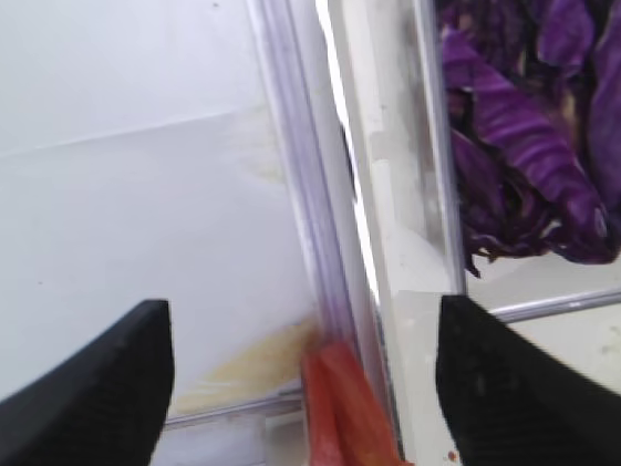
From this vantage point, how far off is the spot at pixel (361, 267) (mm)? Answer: 231 mm
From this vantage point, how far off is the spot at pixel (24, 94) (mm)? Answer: 200 mm
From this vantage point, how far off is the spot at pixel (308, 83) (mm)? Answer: 206 mm
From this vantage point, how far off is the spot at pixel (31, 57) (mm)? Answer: 196 mm
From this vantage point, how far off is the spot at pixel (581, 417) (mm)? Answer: 72 mm
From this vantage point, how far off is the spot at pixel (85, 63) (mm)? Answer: 198 mm
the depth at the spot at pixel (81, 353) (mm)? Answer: 92 mm
